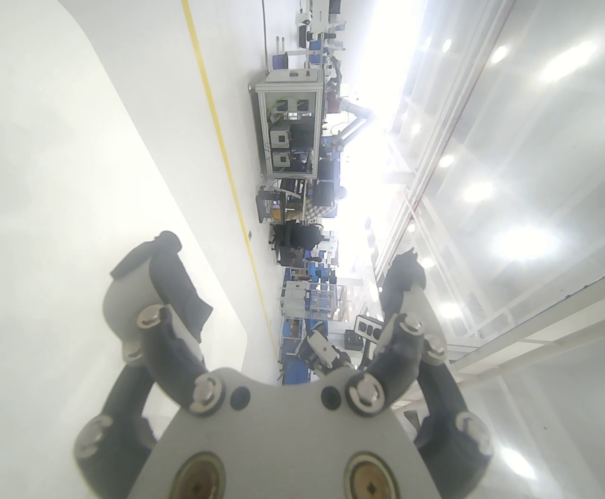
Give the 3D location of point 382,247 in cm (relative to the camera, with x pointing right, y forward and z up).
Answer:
(410.4, 942.3, -0.5)

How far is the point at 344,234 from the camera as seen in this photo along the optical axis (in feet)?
30.458

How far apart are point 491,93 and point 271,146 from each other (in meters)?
7.365

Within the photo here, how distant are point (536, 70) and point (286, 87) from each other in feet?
22.258

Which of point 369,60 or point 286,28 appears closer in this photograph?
point 286,28

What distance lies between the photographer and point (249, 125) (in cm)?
273.6

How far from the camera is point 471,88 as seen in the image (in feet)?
21.262

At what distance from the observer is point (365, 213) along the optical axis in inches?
357.08

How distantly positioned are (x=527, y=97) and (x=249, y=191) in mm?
7442

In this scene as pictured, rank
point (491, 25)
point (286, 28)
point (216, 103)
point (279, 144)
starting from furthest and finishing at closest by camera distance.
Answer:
point (491, 25) > point (286, 28) > point (279, 144) > point (216, 103)

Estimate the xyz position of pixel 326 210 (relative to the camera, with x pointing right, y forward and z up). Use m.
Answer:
(0.664, 3.888, 0.689)

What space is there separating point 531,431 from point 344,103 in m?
8.490

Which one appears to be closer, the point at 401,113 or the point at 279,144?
the point at 279,144

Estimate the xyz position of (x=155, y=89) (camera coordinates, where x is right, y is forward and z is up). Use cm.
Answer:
(-76.9, 119.9, 89.9)

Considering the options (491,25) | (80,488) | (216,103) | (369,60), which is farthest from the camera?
(369,60)

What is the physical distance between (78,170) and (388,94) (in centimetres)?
1097.5

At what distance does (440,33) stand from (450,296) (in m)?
9.060

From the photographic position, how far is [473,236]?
6.632 m

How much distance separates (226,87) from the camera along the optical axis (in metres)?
2.050

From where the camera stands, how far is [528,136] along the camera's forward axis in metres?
5.191

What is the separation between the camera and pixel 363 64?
7.946 m

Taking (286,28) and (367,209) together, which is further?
(367,209)

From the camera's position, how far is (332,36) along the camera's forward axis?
740.2cm
